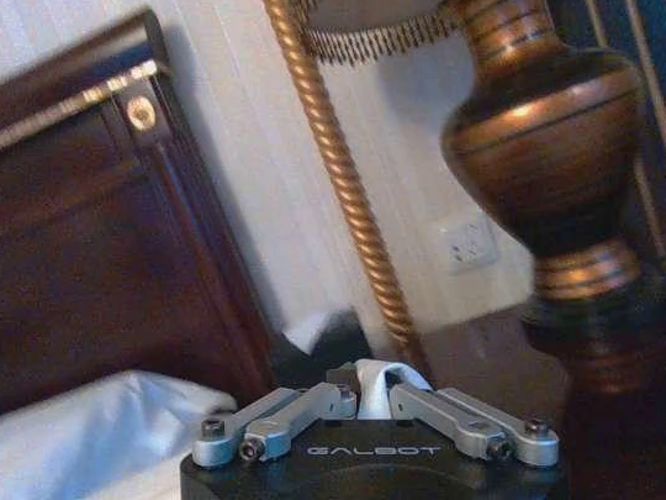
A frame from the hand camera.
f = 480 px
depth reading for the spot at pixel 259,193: 78.8 cm
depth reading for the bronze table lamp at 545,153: 44.4 cm
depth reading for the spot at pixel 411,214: 77.1 cm
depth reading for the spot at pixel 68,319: 82.6 cm
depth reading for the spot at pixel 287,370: 53.7 cm
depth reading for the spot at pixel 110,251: 79.3 cm
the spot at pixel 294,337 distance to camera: 55.2 cm
